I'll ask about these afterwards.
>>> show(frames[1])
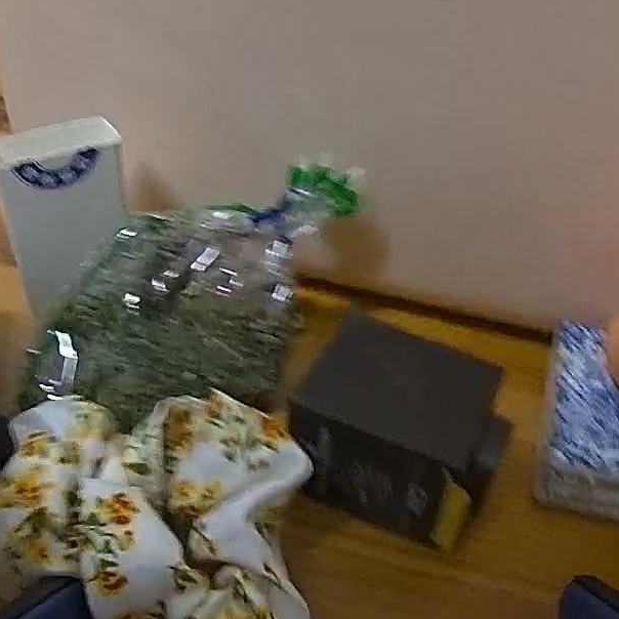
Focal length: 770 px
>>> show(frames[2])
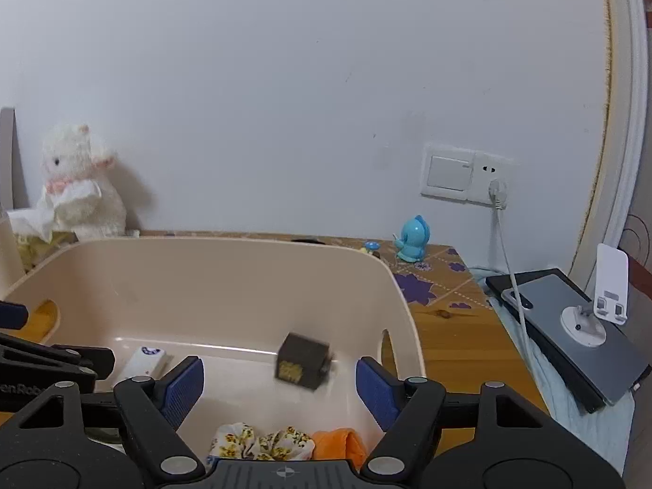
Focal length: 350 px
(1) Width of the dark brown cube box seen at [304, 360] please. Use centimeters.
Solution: 5.1 cm
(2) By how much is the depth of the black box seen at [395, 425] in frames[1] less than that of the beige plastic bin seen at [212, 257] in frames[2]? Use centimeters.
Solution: 14.8 cm
